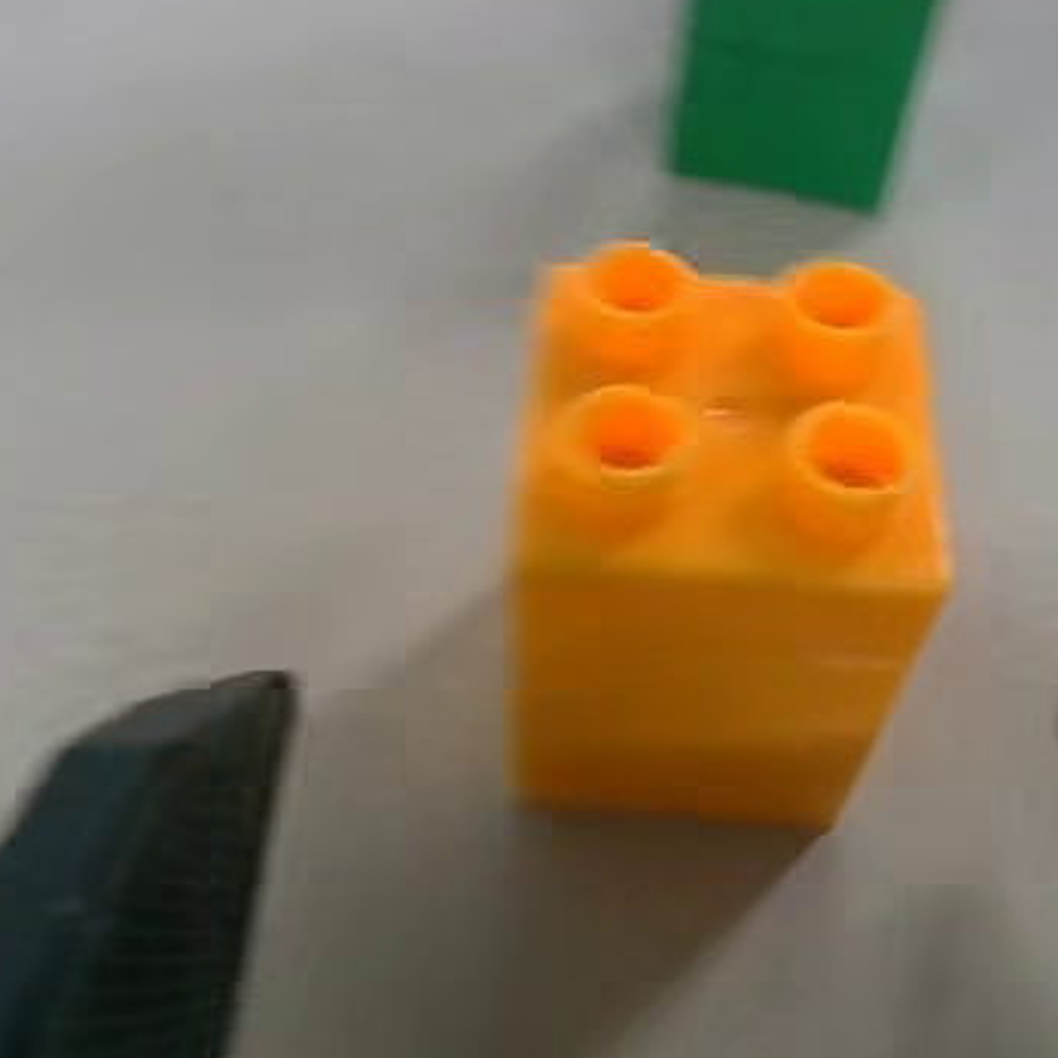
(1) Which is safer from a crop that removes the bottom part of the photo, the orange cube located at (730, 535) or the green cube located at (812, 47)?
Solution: the green cube
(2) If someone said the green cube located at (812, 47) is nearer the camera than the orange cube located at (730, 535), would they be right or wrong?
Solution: wrong
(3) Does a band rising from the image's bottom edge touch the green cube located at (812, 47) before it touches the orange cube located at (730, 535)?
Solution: no
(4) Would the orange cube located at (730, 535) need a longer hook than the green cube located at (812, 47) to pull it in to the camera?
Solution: no
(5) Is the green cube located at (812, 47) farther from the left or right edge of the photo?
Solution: left
